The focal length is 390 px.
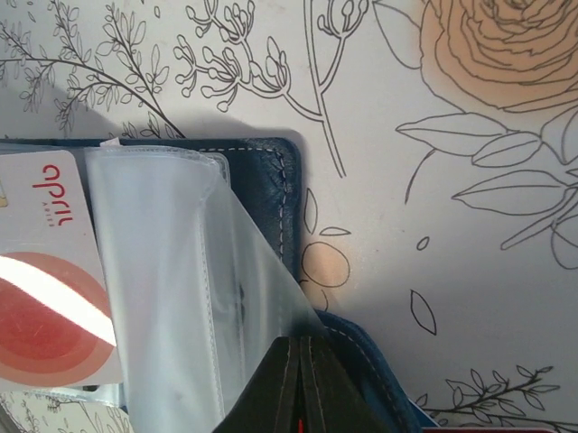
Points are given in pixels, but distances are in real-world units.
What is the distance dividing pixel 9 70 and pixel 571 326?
201 mm

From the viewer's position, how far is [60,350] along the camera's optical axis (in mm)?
136

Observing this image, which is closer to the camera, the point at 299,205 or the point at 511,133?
the point at 511,133

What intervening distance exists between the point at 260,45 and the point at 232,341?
3.02 inches

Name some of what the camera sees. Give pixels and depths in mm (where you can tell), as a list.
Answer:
- clear sleeve (184, 298)
- stiff pale card (21, 271): 127 mm

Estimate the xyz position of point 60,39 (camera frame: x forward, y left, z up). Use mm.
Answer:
(135, 79, 61)

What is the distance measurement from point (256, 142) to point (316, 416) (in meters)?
0.063

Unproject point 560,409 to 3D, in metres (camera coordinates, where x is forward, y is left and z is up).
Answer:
(0.069, -0.050, -0.036)

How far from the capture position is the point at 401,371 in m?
0.085

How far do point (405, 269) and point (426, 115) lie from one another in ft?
0.102

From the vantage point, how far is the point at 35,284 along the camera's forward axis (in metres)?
0.129

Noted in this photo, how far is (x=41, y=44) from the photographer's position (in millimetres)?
142

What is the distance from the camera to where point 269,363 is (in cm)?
7.6

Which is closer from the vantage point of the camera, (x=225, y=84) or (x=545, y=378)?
(x=545, y=378)

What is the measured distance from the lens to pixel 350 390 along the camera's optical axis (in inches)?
2.55

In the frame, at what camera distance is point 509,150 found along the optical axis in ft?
0.219

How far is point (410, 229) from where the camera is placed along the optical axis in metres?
0.079

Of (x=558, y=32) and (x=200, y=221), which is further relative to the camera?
(x=200, y=221)
